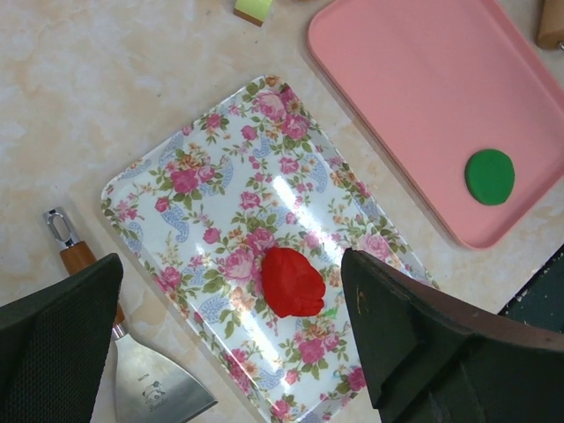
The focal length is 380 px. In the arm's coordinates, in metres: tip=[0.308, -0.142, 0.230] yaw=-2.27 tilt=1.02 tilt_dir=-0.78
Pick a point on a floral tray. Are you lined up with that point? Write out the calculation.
Floral tray: at (245, 187)
Where the gripper would land, going straight down: (205, 263)
Gap right in the picture ≈ 0.038 m
Gap up in the picture ≈ 0.073 m
Picture right, in the arm's axes = (cos(yaw), sin(yaw)) = (cos(-2.27), sin(-2.27)) = (-0.644, -0.765)
Picture up, in the arm's axes = (-sin(yaw), cos(yaw)) = (0.765, -0.644)
Move = gap right * picture right + gap up * picture up = 0.038 * (-0.644, -0.765) + 0.073 * (0.765, -0.644) = (0.031, -0.076) m
Goal = tip + move = (0.308, -0.142) + (0.031, -0.076) = (0.339, -0.218) m
Length of the move = sqrt(0.031^2 + (-0.076)^2) = 0.082 m
Lined up (within 0.02 m)? 0.082 >= 0.02, so no
